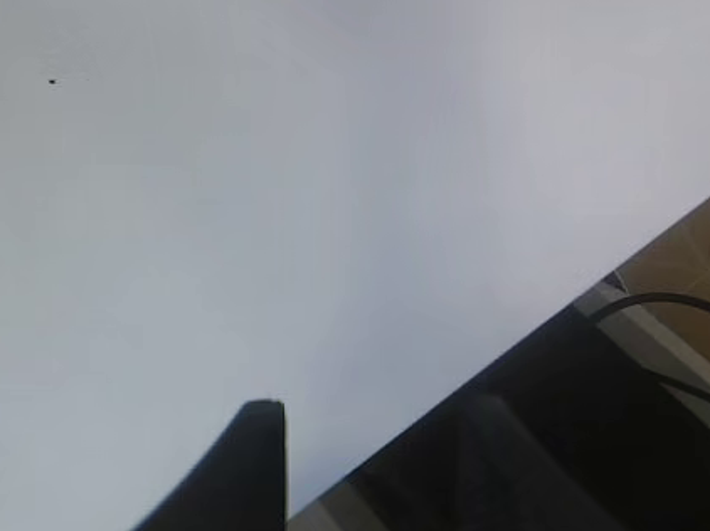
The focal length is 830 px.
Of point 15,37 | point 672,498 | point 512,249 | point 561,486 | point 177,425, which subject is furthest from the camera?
point 672,498

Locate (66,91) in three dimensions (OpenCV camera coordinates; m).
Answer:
(-0.108, -0.065, 0.309)

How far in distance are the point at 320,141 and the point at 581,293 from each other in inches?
5.27

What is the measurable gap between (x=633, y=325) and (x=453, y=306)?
1.355 ft

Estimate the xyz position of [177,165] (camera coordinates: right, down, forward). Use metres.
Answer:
(-0.069, -0.039, 0.321)

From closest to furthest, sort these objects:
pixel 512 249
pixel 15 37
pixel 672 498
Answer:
pixel 15 37 → pixel 512 249 → pixel 672 498

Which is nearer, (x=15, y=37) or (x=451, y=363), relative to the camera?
(x=15, y=37)

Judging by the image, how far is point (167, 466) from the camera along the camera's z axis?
0.331m

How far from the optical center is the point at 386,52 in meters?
0.335

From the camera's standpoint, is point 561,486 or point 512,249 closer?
point 561,486

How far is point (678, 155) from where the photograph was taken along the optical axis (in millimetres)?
368

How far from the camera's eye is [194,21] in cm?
31.7

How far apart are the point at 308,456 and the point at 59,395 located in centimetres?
10.1

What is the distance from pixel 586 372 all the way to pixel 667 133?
307 millimetres

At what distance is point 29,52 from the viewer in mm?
305

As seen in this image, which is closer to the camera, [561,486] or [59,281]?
[561,486]

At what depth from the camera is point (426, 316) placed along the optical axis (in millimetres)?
350

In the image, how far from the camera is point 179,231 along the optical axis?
323 millimetres

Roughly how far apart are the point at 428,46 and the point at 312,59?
4.9cm

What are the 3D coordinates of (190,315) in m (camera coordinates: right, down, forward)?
(-0.065, 0.020, 0.327)

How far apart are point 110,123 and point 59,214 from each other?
0.128 ft

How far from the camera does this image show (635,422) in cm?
58.8

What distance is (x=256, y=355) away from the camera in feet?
1.098
